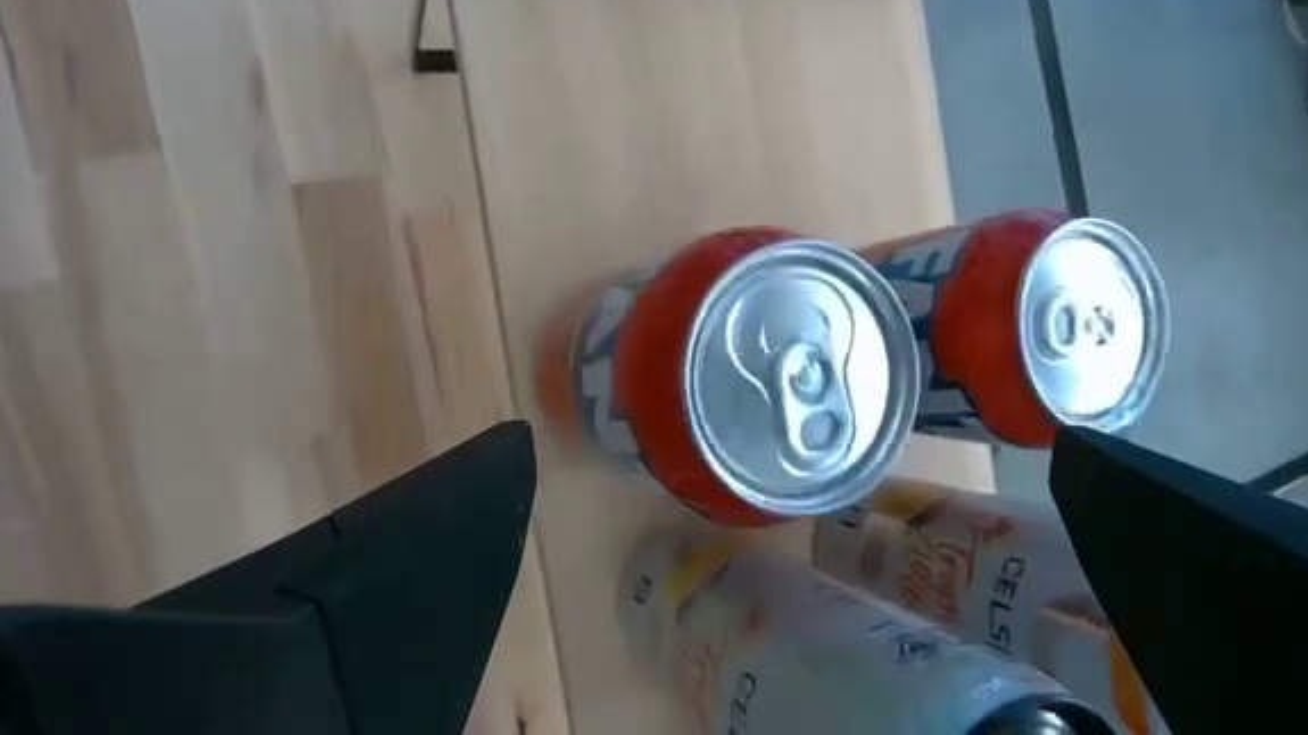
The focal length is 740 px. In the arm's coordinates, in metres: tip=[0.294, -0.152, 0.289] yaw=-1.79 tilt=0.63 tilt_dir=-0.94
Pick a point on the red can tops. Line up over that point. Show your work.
Red can tops: pixel (783, 381)
Where the gripper would land: (726, 441)
Error right in the image: about 0.012 m
Error up in the image: about 0.012 m
Image right, in the arm's axes = (cos(yaw), sin(yaw)) = (cos(-1.79), sin(-1.79)) = (-0.217, -0.976)
Image up, in the arm's axes = (-sin(yaw), cos(yaw)) = (0.976, -0.217)
Move = error right * image right + error up * image up = 0.012 * (-0.217, -0.976) + 0.012 * (0.976, -0.217) = (0.009, -0.014) m
Target = tip + move = (0.294, -0.152) + (0.009, -0.014) = (0.303, -0.166) m
Distance to move = sqrt(0.009^2 + (-0.014)^2) = 0.017 m
Lined up to begin with (within 0.02 m)? 0.017 < 0.02, so yes
